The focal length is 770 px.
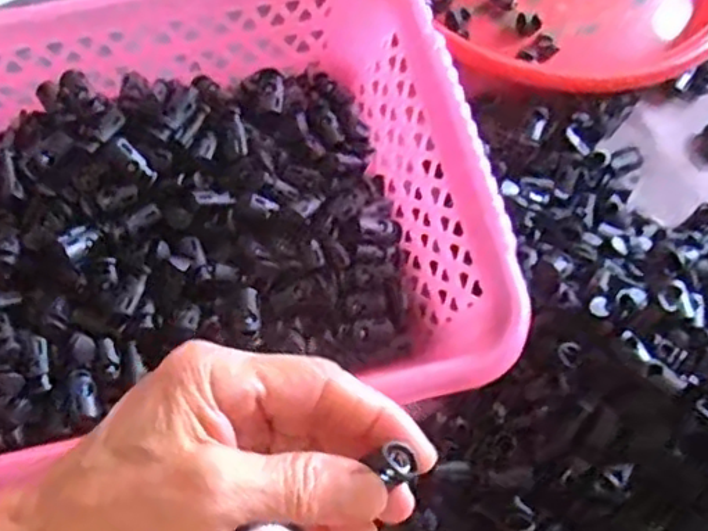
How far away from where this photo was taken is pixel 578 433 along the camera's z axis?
365 mm

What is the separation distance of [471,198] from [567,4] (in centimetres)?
18.6

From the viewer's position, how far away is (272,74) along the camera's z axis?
1.344 feet

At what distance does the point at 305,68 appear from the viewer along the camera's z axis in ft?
1.416

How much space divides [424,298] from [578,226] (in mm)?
86

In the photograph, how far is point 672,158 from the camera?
1.543 ft

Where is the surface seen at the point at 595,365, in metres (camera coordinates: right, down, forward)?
(0.106, 0.047, 0.369)

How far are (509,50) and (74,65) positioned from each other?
24.3 centimetres

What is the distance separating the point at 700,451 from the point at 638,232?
12.9 cm

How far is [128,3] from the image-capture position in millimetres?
368

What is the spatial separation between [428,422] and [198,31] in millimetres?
224

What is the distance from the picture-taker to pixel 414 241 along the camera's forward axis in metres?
0.400

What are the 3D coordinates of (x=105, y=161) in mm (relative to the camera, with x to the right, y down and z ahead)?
(-121, -49, 366)

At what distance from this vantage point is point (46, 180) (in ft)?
1.192

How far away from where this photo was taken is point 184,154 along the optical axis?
38.0 cm

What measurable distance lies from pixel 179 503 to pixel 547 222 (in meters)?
0.265

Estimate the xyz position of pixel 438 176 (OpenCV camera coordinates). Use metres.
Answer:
(0.036, -0.040, 0.377)

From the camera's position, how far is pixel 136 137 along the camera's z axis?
373mm
